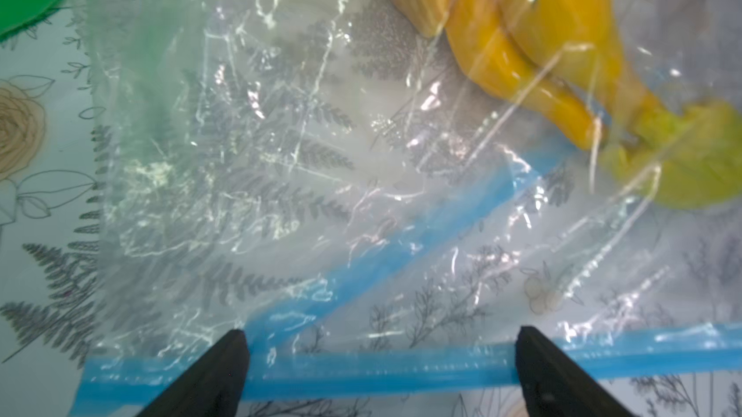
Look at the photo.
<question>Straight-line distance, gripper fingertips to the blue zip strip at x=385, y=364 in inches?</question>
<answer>The gap between the jaw tips and the blue zip strip at x=385, y=364 is about 0.7 inches.</answer>
